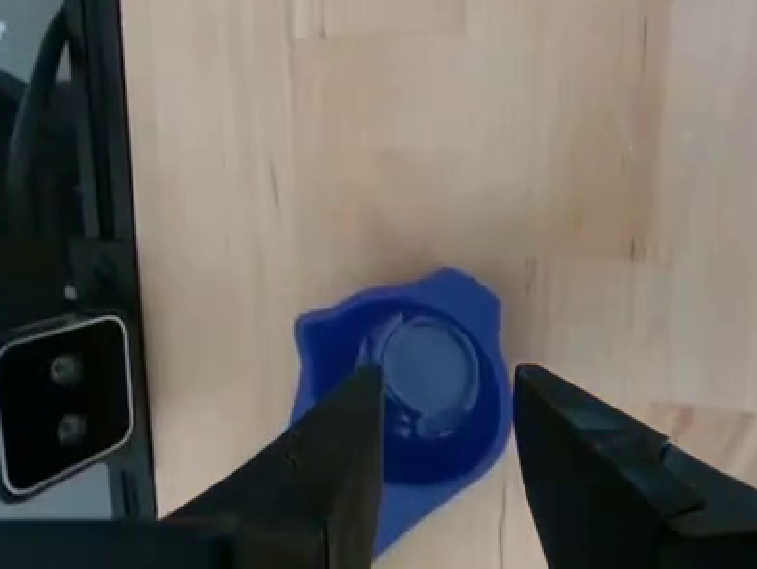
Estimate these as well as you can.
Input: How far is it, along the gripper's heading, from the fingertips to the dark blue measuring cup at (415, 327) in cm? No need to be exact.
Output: 5 cm
